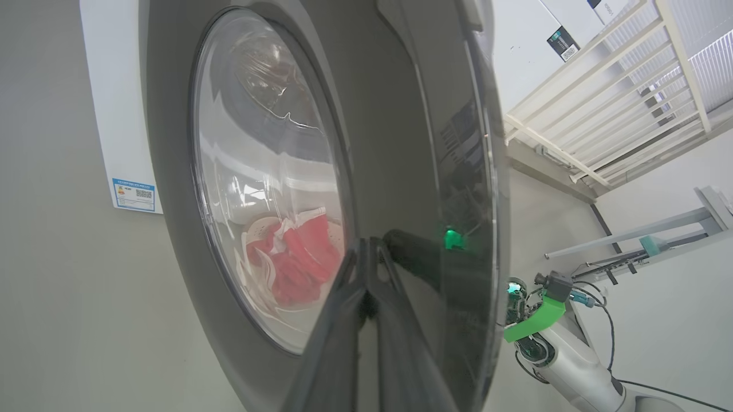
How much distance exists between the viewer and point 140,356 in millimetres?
530

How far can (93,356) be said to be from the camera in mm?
491

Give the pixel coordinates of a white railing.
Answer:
(602,97)

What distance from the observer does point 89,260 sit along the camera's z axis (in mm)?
569

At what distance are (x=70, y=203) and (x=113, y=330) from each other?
0.311 m

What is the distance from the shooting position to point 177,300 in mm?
621

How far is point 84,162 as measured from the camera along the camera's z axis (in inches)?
25.26

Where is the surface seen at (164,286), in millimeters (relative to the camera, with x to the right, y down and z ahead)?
(-457, 203, 622)

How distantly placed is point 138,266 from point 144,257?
0.024 meters

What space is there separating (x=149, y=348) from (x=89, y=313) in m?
0.133

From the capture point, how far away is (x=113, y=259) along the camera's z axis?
595 millimetres

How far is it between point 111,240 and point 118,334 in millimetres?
210

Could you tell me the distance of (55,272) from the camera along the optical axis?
52.4 cm

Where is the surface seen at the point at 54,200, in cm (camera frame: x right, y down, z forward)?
(-69.2, 0.5, 58.6)

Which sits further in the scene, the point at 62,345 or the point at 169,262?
the point at 169,262

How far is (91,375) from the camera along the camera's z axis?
0.474m
